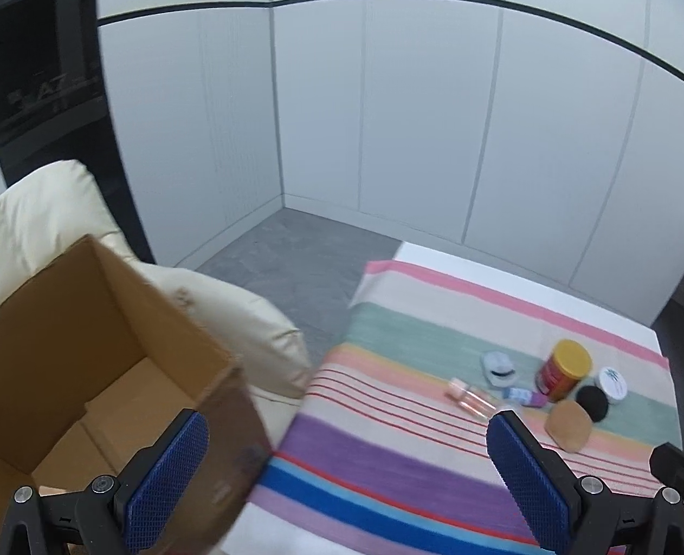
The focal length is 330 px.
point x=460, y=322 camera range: 443 mm
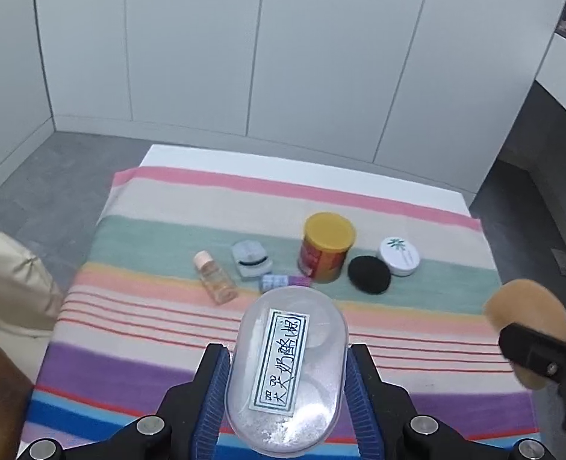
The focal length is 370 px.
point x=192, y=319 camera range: 370 mm
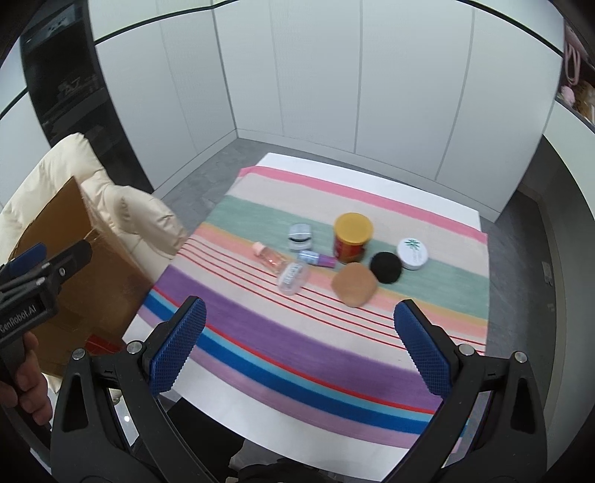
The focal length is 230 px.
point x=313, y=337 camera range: 288 mm
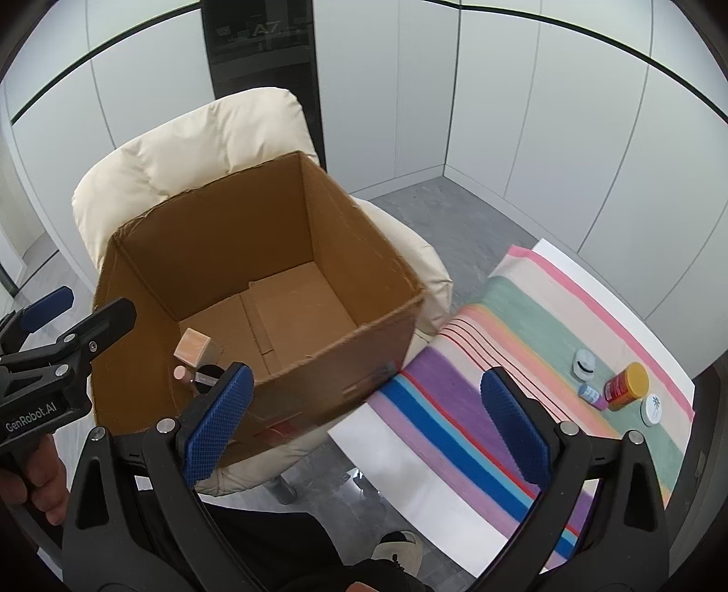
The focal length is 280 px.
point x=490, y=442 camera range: 273 mm
